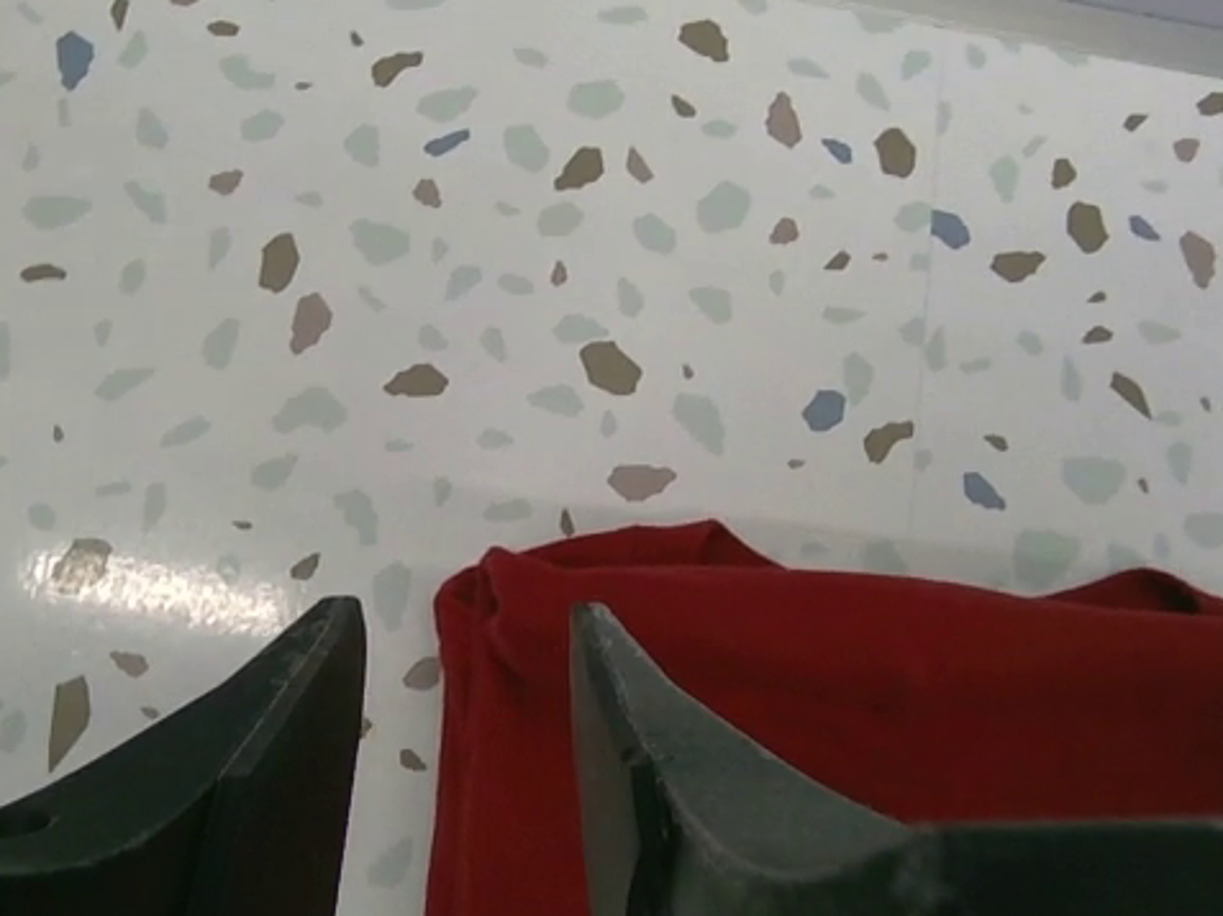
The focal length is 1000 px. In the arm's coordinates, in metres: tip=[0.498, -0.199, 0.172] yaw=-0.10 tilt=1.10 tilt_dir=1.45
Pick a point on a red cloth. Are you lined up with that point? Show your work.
Red cloth: pixel (1126, 696)
Going straight down, the gripper lands at: (464, 670)
Gap right in the picture ≈ 0.181 m
Gap up in the picture ≈ -0.008 m
Picture right, in the arm's axes = (cos(yaw), sin(yaw)) = (cos(-0.10), sin(-0.10)) = (0.995, -0.100)
Picture up, in the arm's axes = (-sin(yaw), cos(yaw)) = (0.100, 0.995)
Move = gap right × picture right + gap up × picture up = 0.181 × (0.995, -0.100) + (-0.008) × (0.100, 0.995) = (0.179, -0.026) m
Goal = tip + move = (0.498, -0.199) + (0.179, -0.026) = (0.677, -0.225) m
Distance to move = √(0.179² + (-0.026)²) = 0.181 m
Lined up (within 0.02 m)? 0.181 ≥ 0.02, so no
